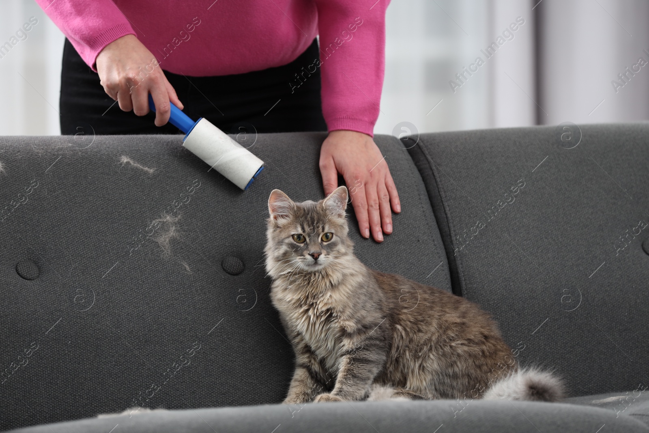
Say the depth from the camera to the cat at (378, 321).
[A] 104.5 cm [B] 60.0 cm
[A] 104.5 cm
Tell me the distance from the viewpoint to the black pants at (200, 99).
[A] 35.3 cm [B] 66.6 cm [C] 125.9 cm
[C] 125.9 cm
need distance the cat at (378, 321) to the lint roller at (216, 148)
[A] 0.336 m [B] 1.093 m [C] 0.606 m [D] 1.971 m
[A] 0.336 m
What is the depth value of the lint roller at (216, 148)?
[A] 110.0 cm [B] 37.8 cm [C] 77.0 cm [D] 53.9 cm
[A] 110.0 cm
